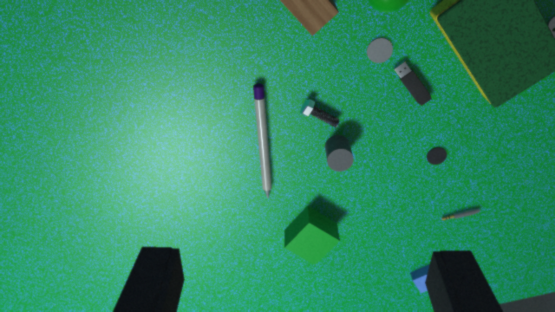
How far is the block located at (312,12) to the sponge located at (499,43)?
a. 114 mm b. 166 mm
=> b.
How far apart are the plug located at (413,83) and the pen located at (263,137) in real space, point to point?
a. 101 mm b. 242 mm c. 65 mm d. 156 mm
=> d.
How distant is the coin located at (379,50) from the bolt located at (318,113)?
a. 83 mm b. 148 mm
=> a.
